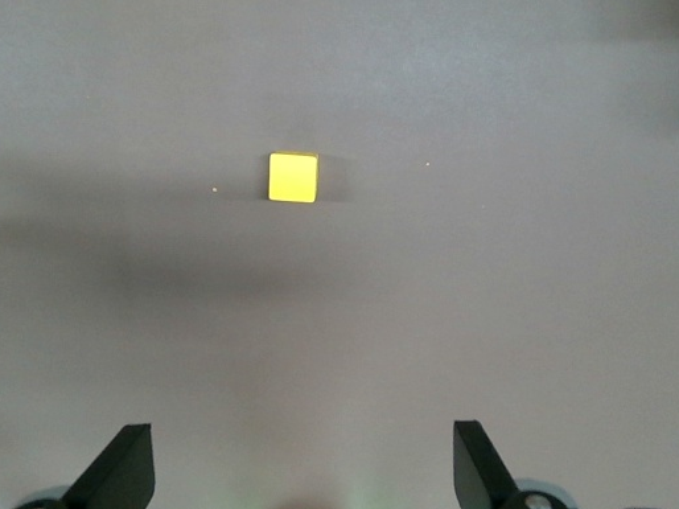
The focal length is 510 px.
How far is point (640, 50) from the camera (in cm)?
54.7
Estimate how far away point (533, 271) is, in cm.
61.1
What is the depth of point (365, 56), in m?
0.554
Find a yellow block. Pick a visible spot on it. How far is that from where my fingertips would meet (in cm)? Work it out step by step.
Where the fingertips would meet: at (303, 431), depth ~ 16.4 cm
Yellow block: at (295, 171), depth ~ 53.9 cm
Ahead = object depth - fingertip depth = 53.9 - 16.4 = 37.5 cm
Right of the fingertips ~ -3.4 cm
Down from the fingertips ~ -13.8 cm
Straight-line distance = sqrt(ahead**2 + right**2 + down**2) = sqrt(37.5**2 + (-3.4)**2 + (-13.8)**2) = 40.1 cm
